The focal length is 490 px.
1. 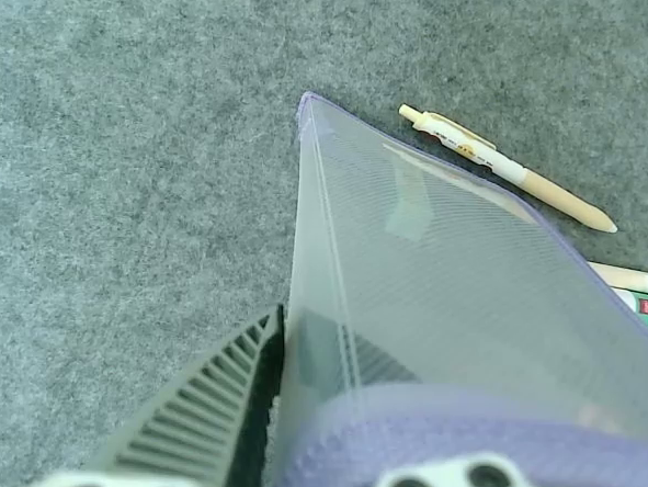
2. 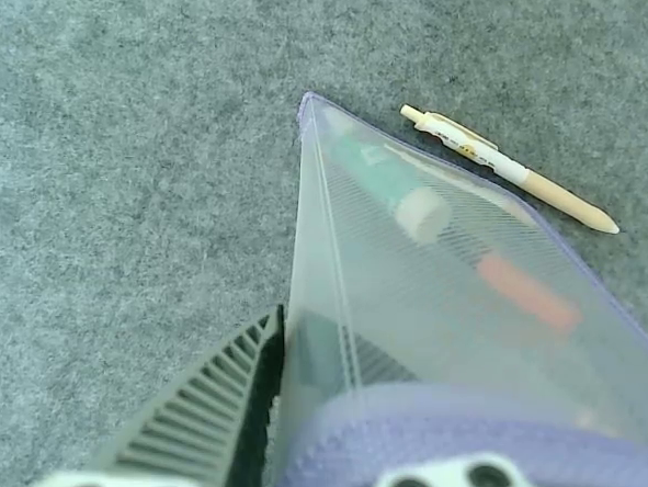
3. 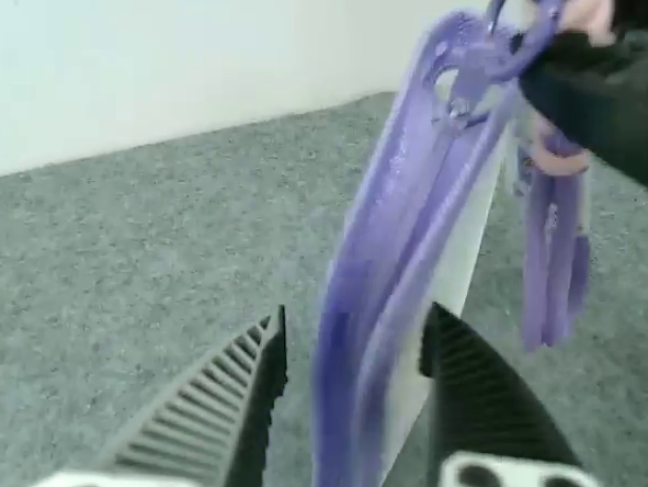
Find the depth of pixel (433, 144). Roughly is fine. about 128 mm
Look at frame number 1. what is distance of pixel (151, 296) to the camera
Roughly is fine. about 250 mm
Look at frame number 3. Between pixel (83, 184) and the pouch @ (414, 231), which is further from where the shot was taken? pixel (83, 184)
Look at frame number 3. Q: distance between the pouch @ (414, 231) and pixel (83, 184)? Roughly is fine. about 351 mm
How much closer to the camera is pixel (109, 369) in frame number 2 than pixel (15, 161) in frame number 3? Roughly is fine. 150 mm
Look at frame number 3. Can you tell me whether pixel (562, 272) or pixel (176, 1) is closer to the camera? pixel (562, 272)
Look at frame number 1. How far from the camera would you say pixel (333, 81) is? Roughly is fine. about 251 mm
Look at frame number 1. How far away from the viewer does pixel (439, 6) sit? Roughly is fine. about 256 mm
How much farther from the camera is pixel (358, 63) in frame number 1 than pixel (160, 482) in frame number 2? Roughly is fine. 182 mm
